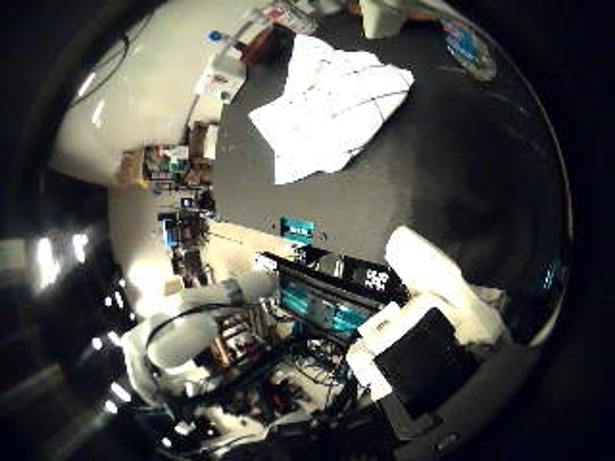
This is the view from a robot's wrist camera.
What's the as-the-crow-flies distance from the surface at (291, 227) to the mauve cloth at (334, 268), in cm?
not in the image
